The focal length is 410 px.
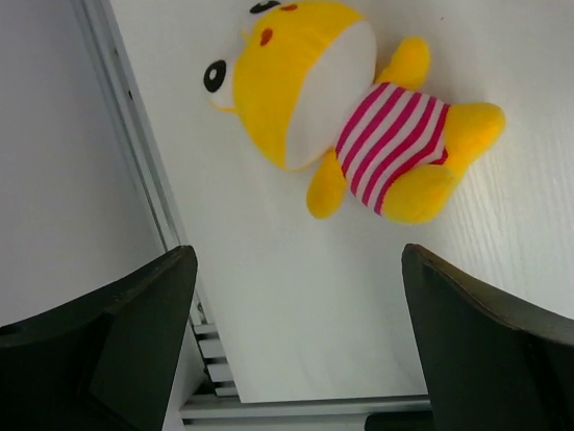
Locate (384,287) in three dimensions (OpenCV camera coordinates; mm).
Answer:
(84, 62, 348)

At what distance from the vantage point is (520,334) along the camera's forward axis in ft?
0.23

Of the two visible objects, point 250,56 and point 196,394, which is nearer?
point 250,56

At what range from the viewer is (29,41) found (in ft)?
1.21

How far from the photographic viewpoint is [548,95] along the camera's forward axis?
0.898 feet

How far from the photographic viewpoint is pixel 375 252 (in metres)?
0.34

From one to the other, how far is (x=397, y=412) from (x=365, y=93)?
28.9 centimetres

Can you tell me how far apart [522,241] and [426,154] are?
0.12m

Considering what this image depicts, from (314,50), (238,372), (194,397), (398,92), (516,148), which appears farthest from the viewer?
(194,397)

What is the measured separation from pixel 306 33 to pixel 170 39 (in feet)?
0.56

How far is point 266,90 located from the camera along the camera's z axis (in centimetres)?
25.2

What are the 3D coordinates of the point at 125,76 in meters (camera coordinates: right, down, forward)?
(-0.164, -0.141, 0.409)

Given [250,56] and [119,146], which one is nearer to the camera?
[250,56]

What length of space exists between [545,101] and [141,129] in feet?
1.18

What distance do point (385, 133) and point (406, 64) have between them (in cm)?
5.7

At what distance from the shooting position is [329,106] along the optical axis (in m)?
0.25

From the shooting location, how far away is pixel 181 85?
0.37m

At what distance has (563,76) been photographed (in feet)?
0.88

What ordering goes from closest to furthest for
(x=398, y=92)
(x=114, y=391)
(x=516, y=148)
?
(x=114, y=391)
(x=398, y=92)
(x=516, y=148)

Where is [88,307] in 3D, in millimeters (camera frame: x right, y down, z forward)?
(-44, 20, 90)

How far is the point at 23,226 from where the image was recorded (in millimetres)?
333

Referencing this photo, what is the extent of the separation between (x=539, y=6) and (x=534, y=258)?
0.18m

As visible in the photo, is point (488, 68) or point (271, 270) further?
point (271, 270)
